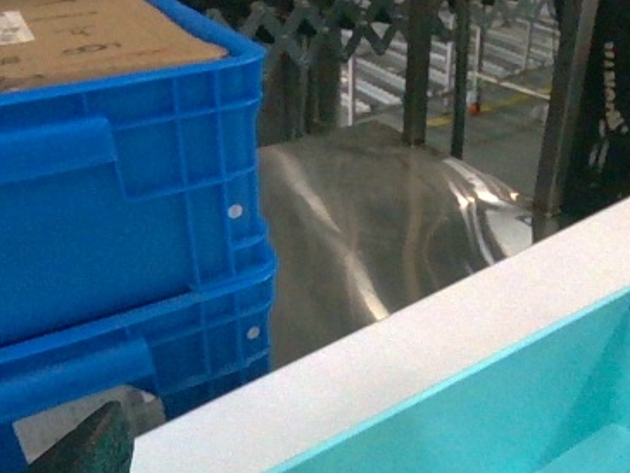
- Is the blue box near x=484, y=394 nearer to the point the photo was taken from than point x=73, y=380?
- Yes
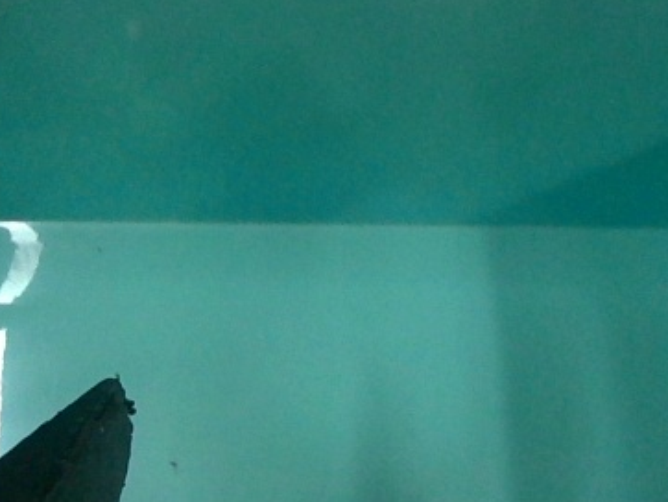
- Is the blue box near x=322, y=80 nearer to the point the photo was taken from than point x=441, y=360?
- Yes
